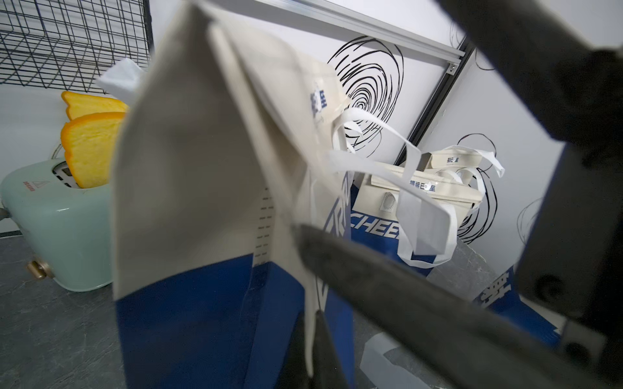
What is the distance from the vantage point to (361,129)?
710 mm

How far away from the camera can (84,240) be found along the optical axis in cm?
29.5

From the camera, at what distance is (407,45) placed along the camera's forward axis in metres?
0.53

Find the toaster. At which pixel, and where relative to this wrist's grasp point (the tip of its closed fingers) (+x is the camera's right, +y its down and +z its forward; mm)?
[56,222], offset (-312, -20, 172)

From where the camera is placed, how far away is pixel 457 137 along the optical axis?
734 millimetres

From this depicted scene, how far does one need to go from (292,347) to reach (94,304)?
17.27 inches

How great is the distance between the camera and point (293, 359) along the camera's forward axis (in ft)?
0.22

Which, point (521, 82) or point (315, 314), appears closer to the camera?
point (521, 82)

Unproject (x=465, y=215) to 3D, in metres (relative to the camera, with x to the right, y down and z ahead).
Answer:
(0.268, 0.030, 0.372)

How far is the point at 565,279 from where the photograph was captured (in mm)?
63

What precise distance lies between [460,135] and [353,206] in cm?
59.8

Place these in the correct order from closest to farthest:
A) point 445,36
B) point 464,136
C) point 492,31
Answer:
point 492,31, point 445,36, point 464,136

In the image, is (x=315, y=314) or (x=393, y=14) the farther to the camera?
(x=393, y=14)

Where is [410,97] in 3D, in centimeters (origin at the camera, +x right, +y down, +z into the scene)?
(33.9, -31.0, 72.4)

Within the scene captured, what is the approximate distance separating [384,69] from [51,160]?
0.70 m

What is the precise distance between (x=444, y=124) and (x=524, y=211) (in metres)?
0.34

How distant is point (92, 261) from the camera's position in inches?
12.42

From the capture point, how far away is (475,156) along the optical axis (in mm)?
510
